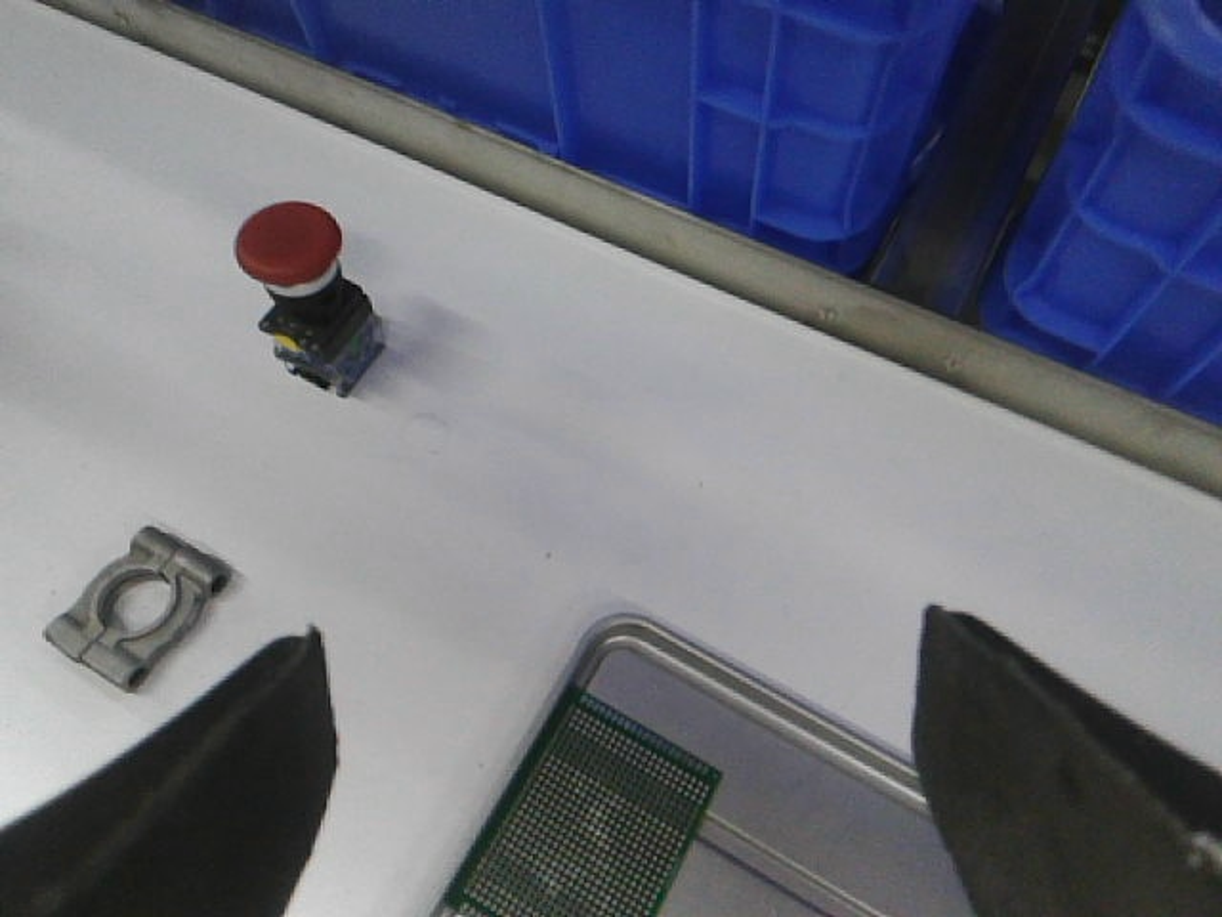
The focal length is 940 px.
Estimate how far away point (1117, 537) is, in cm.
37.3
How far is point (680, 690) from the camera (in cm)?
33.6
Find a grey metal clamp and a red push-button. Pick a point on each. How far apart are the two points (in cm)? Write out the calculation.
Grey metal clamp: at (90, 635), depth ≈ 33.4 cm
Red push-button: at (287, 247), depth ≈ 34.4 cm
Offset across the image ≈ 15.4 cm
Depth offset = 34.4 − 33.4 = 1.0 cm
Distance = √(offset across the image² + depth offset²) = √(15.4² + 1.0²) = 15.4 cm
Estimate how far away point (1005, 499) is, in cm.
38.1
